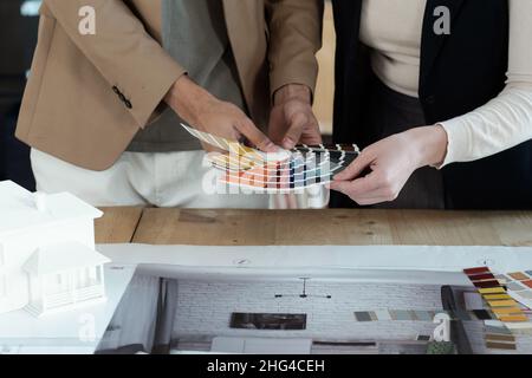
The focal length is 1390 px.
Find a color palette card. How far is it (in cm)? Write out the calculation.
Position in the image: (276, 164)
Opposite edges: (209, 160), (351, 162)
Apparent span = √((351 − 209)² + (162 − 160)²) = 142 px
Actual span ≈ 22.0 cm
Depth = focal length × actual span ÷ apparent span = 1390 × 22.0 ÷ 142 = 215.4 cm
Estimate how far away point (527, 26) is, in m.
2.175
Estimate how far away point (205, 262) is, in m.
2.114
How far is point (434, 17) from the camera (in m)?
2.272
